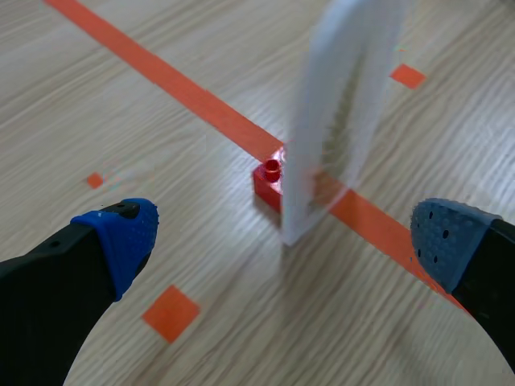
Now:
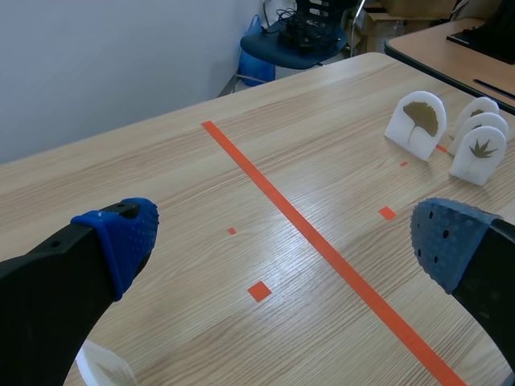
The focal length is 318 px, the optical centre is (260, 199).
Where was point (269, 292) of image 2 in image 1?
[195, 307]
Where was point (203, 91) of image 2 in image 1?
out of view
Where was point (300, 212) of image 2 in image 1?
[238, 109]
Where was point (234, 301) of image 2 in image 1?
[111, 353]
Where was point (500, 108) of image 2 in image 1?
out of view
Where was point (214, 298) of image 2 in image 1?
hidden
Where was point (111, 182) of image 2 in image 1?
out of view
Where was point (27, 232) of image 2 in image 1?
out of view
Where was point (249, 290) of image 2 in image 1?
[145, 316]
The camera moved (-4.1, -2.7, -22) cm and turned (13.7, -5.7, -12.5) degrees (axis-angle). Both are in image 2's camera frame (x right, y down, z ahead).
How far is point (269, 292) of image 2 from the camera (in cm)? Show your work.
Same point in image 1: (195, 307)
Lens distortion: small
Without the rotation = (195, 307) rotated by (-13.7, 5.7, 12.5) degrees = (189, 382)
Parallax in y = 382 - 292 = 90 px
Pixels from centre = 382 - 199 = 183 px
Depth = (focal length × move down - pixels from centre × move ahead) / parallax = (318 × (-2.7) - 183 × (-22)) / 90 = (-858.6 - (-4026)) / 90 = 3167.4 / 90 = 35.2 cm
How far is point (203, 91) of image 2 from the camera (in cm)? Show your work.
Same point in image 1: out of view, so can't triangulate
Depth by eye ≈ 157.7 cm
